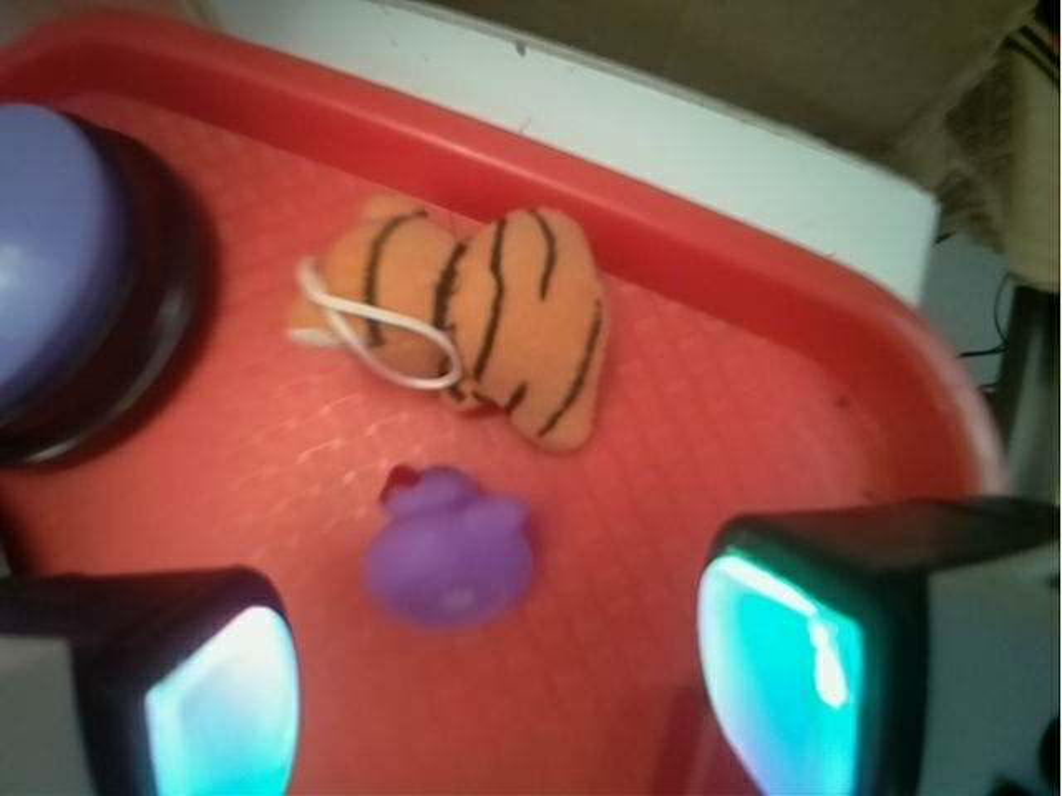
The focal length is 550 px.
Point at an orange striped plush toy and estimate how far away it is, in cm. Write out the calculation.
Position in the image: (506, 302)
Edges: (340, 239), (603, 352)
Span in the image = sqrt((603 - 340)^2 + (352 - 239)^2) = 286 px
Real span ≈ 5.2 cm
Depth = focal length * real span / span in the image = 550 * 5.2 / 286 = 10.0 cm
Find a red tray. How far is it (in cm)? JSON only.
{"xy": [772, 382], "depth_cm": 13.0}
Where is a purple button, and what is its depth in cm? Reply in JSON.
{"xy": [60, 198], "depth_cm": 9.8}
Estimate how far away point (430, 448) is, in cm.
12.5
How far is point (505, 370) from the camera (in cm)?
10.1
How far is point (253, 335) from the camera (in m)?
0.128
